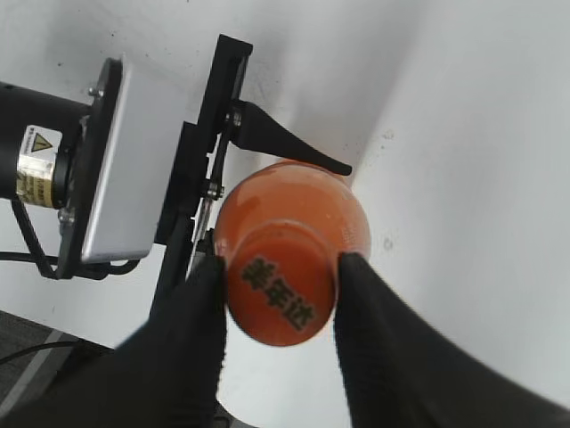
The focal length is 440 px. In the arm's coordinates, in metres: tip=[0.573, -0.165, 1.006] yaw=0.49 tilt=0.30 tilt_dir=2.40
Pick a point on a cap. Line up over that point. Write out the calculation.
Cap: pixel (280, 299)
Going straight down, the gripper lands at: (282, 289)
Error right in the picture: about 0.000 m
Error up in the picture: about 0.001 m
Picture right, in the arm's axes = (cos(yaw), sin(yaw)) = (cos(0.49), sin(0.49)) = (0.882, 0.471)
Picture up, in the arm's axes = (-sin(yaw), cos(yaw)) = (-0.471, 0.882)
Move = error right * picture right + error up * picture up = 0.000 * (0.882, 0.471) + 0.001 * (-0.471, 0.882) = (0.000, 0.001) m
New position = tip + move = (0.573, -0.165) + (0.000, 0.001) = (0.573, -0.164) m
Distance to move = sqrt(0.000^2 + 0.001^2) = 0.001 m
Lined up before the move (within 0.02 m)? 0.001 < 0.02, so yes
